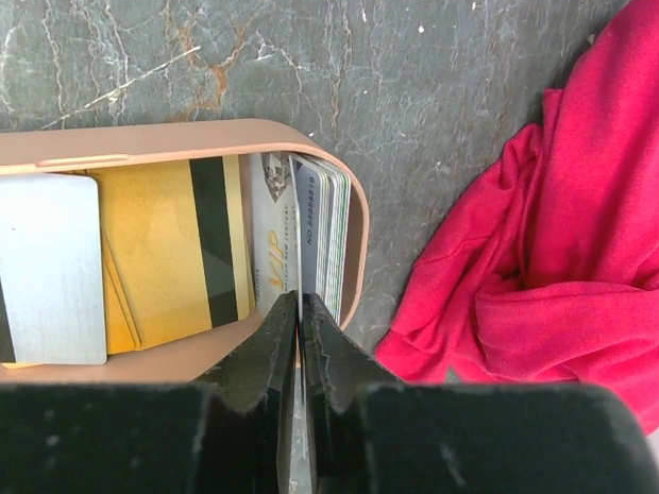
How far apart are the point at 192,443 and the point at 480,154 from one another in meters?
0.23

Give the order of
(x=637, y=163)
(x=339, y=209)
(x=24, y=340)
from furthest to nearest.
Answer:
(x=637, y=163) > (x=24, y=340) > (x=339, y=209)

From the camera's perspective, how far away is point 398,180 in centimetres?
22.7

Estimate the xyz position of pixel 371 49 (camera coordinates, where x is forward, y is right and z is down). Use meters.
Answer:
(0.190, 0.017, -0.081)

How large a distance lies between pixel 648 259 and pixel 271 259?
0.17m

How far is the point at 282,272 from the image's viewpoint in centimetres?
18.6

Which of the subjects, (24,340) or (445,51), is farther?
(445,51)

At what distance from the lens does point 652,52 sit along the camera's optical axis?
0.19 meters

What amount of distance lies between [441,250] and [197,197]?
5.18 inches

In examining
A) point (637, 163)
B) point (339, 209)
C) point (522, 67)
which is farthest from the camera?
point (522, 67)

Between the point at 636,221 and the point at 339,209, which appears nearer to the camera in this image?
the point at 339,209

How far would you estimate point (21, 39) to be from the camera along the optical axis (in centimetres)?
14.3

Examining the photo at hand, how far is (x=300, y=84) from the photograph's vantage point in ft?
0.61

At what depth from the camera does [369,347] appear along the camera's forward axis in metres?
0.28

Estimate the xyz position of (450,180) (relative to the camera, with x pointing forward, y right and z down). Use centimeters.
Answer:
(24.0, 6.2, -3.4)

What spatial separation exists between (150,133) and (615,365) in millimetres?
211

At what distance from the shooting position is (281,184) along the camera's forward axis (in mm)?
166

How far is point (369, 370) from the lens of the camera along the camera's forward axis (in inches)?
3.39

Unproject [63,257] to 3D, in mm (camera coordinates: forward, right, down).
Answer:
(161, -97, 4)

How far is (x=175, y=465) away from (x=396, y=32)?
0.640ft

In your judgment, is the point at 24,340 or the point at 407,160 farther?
the point at 407,160

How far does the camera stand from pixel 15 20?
0.459ft
